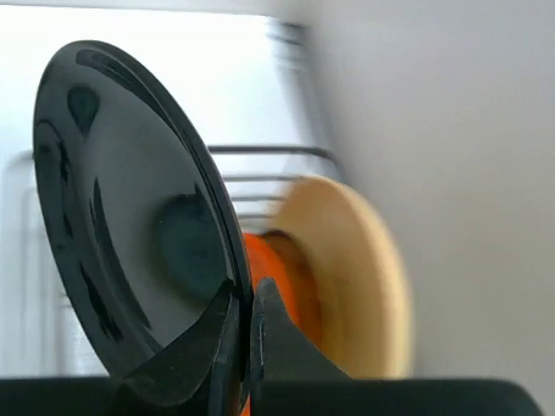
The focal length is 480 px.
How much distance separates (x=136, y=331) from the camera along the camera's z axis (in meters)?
0.19

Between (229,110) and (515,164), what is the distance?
0.30 m

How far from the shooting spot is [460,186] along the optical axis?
405 millimetres

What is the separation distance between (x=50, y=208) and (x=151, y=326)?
73 millimetres

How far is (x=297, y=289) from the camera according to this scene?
0.31 meters

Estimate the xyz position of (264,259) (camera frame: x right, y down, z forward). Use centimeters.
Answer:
(-0.9, 3.5, 32.6)

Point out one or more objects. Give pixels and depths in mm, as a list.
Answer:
- tan plate [358, 272]: 291 mm
- dish rack [254, 156]: 518 mm
- black plate [120, 223]: 181 mm
- orange plate [272, 266]: 322 mm

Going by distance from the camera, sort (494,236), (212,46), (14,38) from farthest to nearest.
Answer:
(212,46)
(14,38)
(494,236)

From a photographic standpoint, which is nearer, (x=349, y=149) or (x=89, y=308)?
(x=89, y=308)

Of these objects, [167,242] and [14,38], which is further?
[14,38]

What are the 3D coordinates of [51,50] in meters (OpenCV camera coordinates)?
(-0.235, -0.164, 0.500)

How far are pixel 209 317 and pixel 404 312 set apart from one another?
182mm

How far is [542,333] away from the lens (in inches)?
13.34

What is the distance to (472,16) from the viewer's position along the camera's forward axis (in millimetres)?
378

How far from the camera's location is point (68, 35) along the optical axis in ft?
1.69

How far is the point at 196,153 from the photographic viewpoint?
131mm

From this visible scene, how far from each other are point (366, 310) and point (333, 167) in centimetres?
28.3

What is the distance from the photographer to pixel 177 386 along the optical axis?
7.0 cm
